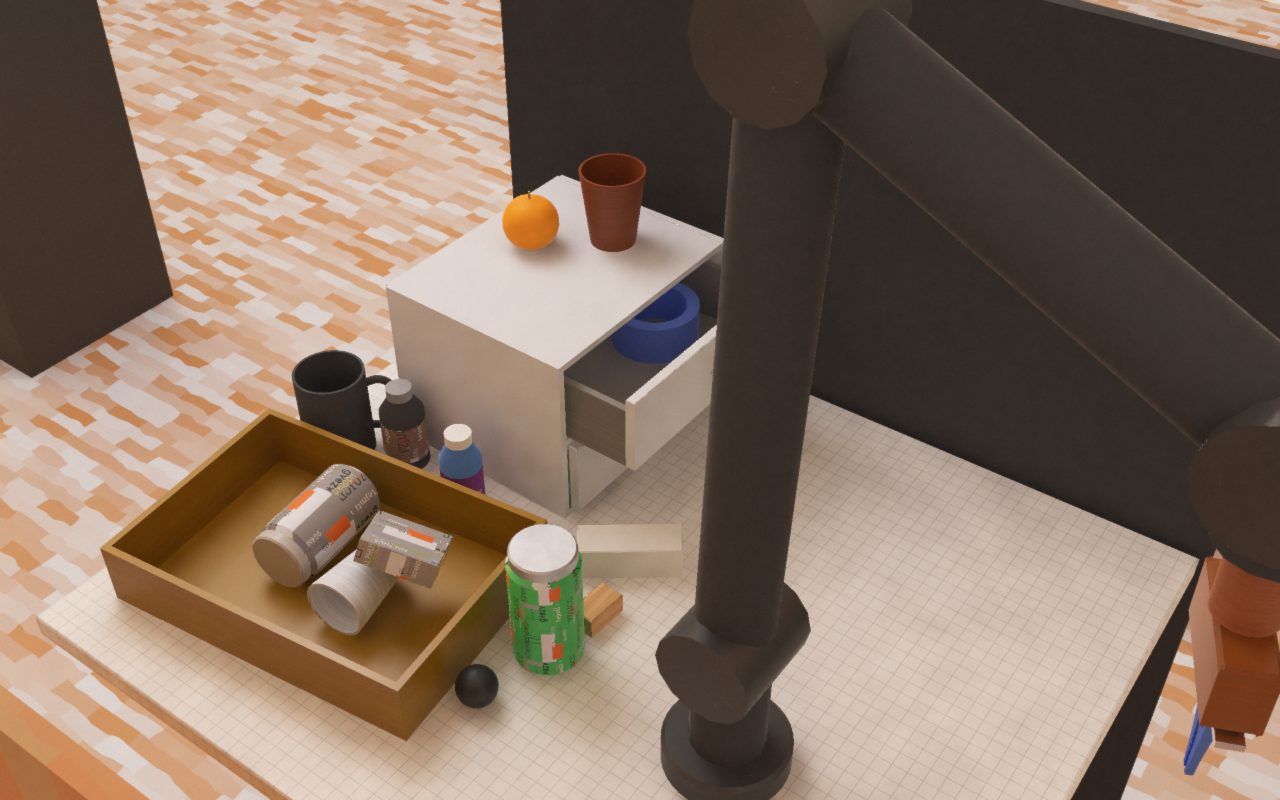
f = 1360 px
the mug @ (341, 405) ↔ pixel (185, 520) distance: 0.21 metres
pixel (497, 512) ↔ the block @ (631, 550) distance: 0.15 metres
pixel (313, 714) ↔ pixel (409, 502) distance: 0.28 metres
pixel (273, 570) ↔ pixel (1152, 339) distance: 0.99 metres
distance camera to the mug @ (341, 405): 1.56 metres
distance from camera to the block @ (631, 550): 1.45 metres
pixel (497, 512) distance from lens: 1.46 metres
pixel (409, 502) depth from viewpoint: 1.53 metres
